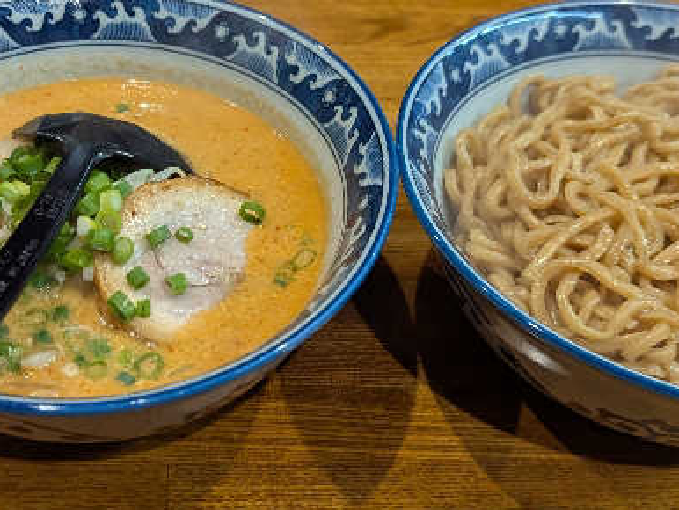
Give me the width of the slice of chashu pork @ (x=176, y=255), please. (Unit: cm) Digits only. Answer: 5.8
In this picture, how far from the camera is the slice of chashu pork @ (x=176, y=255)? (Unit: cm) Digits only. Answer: 36.6
